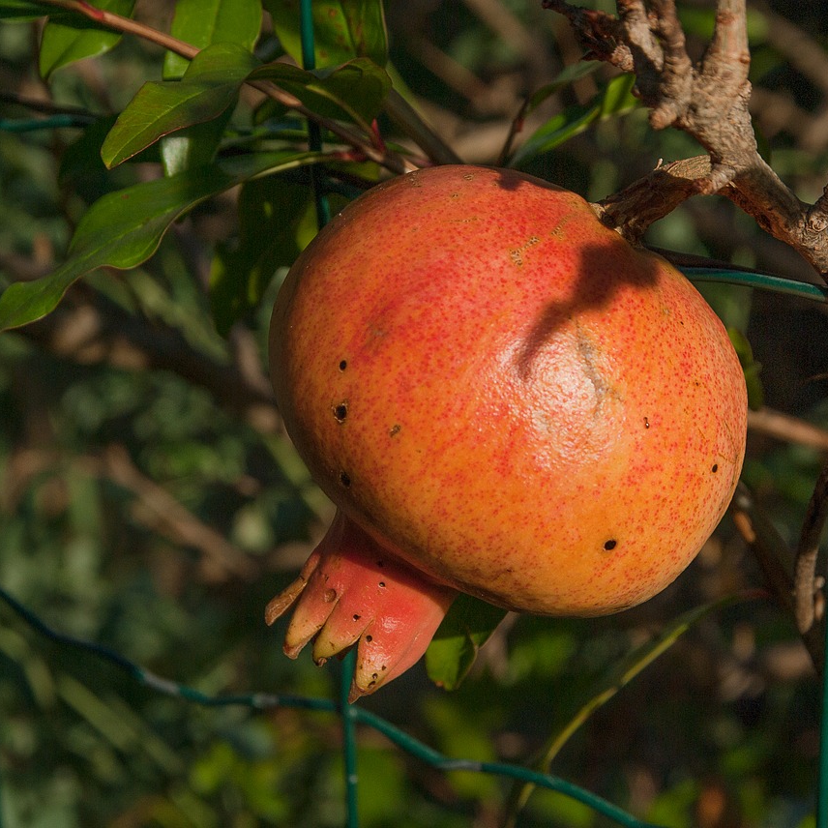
Query: camera to the sunlit leaf at (123, 237) distance pls
Tell me briefly.
Result: Somewhere near 305 millimeters.
Query: Range to the pomegranate? Answer in a sentence.
Result: Its depth is about 269 millimeters.
Query: The pomegranate — how wide is it in reality? Tell me briefly.
Result: About 89 millimeters, judging by the image.
